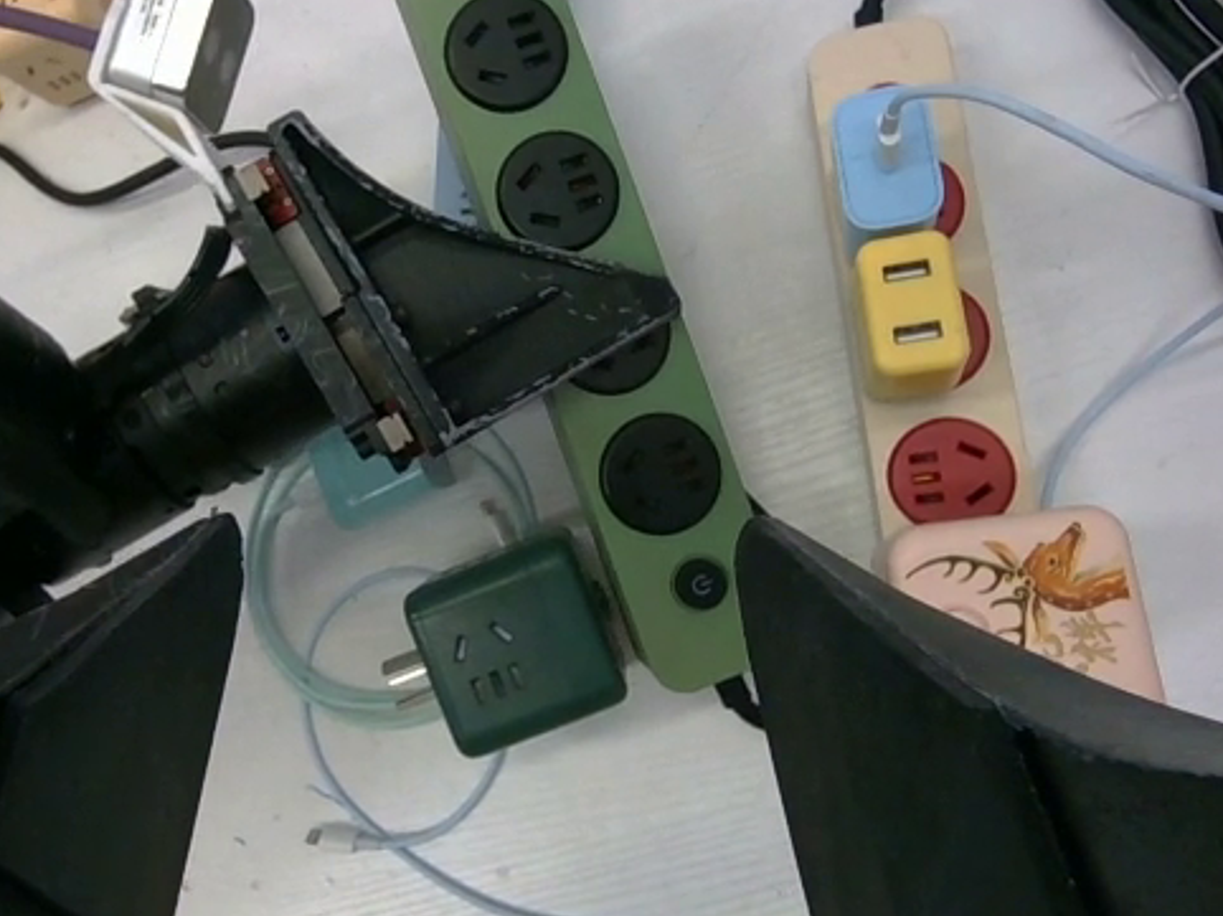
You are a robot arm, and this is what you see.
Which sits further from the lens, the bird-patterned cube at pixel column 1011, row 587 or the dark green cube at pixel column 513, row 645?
dark green cube
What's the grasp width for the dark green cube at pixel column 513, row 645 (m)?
0.058
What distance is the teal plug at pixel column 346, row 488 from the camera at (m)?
0.375
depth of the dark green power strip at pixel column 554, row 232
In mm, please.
292
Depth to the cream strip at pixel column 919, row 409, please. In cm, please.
31.5
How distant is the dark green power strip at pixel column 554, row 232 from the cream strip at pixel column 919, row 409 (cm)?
13.0
